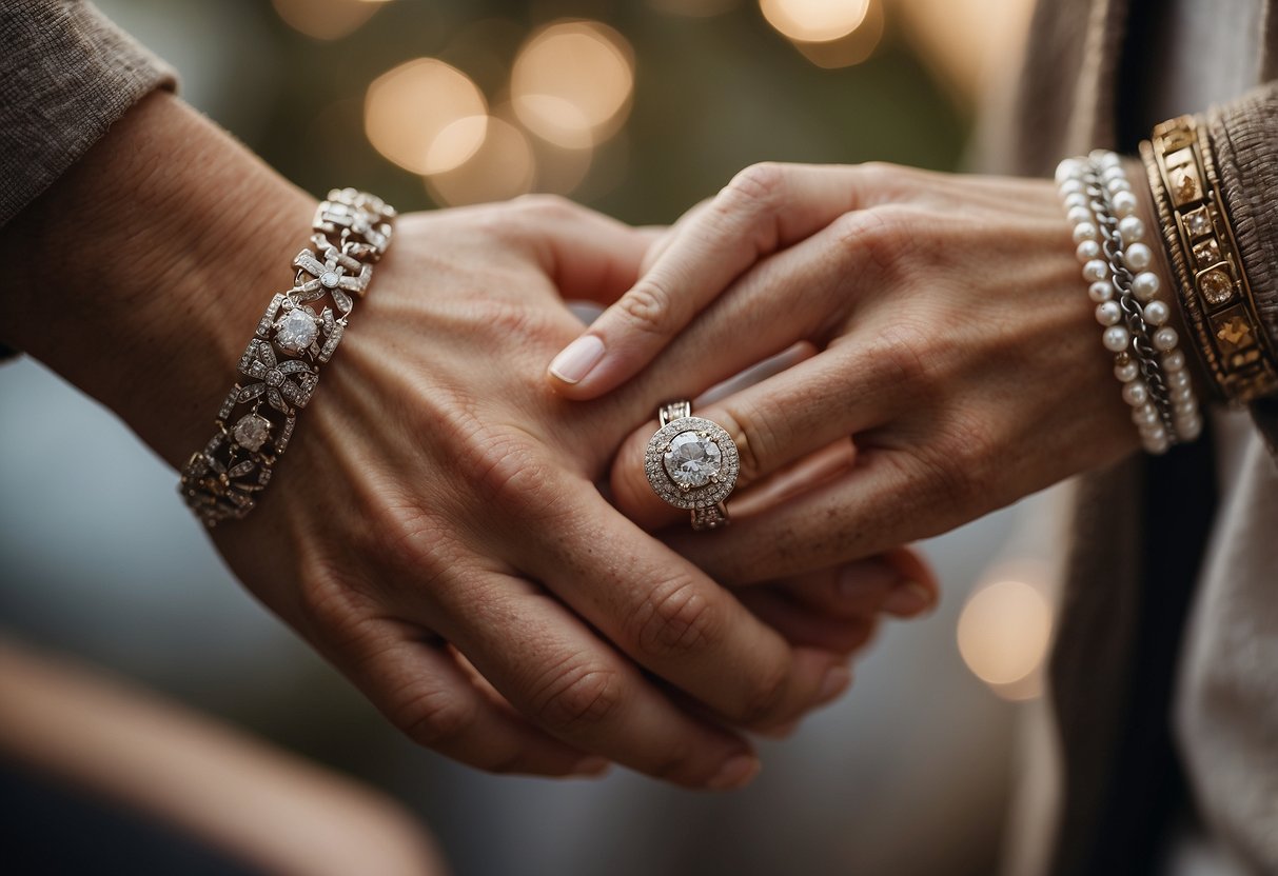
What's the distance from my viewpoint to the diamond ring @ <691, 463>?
24.2 cm
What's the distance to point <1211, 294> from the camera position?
23.3 cm
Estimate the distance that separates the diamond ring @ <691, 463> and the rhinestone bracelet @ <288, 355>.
8.6 cm
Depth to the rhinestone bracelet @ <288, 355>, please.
24.4 cm
